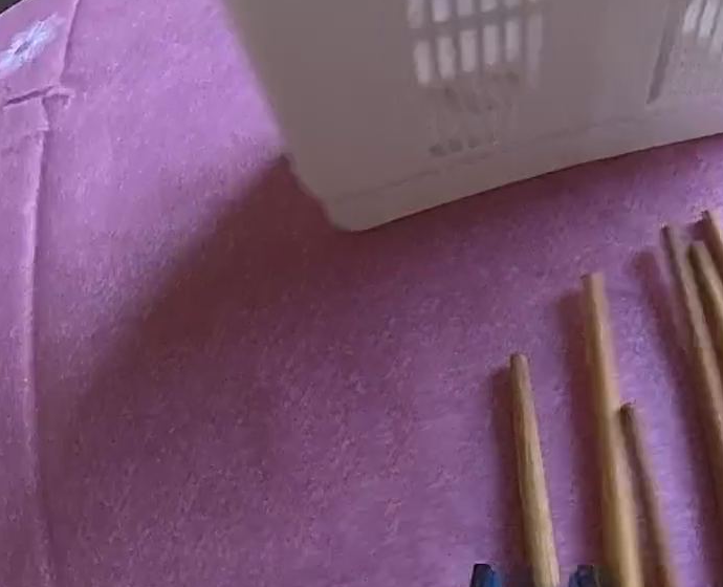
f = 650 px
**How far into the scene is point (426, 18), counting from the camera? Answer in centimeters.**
11.0

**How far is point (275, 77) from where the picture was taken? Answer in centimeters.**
11.6

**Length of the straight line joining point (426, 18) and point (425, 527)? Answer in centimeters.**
10.0

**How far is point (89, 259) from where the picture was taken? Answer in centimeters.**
18.7

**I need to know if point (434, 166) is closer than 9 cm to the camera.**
Nope

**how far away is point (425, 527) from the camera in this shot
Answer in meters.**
0.127

